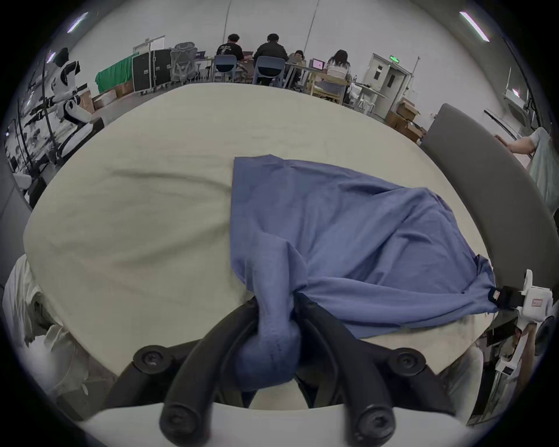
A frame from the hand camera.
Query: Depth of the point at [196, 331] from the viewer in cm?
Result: around 14 centimeters
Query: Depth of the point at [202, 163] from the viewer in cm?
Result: around 29 centimeters
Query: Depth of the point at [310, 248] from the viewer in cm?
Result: around 18 centimeters
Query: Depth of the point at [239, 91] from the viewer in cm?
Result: around 73 centimeters
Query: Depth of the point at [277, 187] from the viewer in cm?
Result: around 24 centimeters
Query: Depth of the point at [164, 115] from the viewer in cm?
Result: around 43 centimeters
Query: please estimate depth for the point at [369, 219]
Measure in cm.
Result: around 24 centimeters
